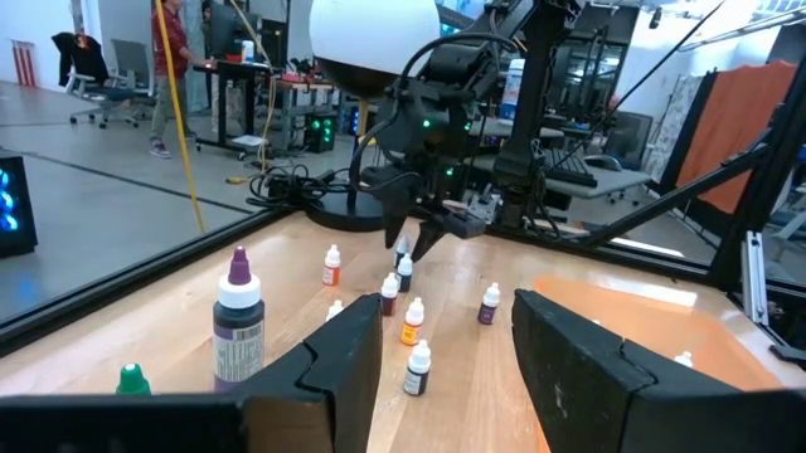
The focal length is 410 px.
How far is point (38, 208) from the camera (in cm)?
256.7
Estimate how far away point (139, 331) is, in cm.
36.0
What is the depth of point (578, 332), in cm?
7.8
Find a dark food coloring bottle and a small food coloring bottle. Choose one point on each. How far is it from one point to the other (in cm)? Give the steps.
Dark food coloring bottle: pixel (391, 283), depth: about 43.7 cm
Small food coloring bottle: pixel (491, 301), depth: about 45.4 cm
Difference in the image plane: about 11.3 cm
Depth difference = 45.4 - 43.7 = 1.7 cm
Total distance = sqrt(difference in the image plane^2 + depth difference^2) = sqrt(11.3^2 + 1.7^2) = 11.4 cm
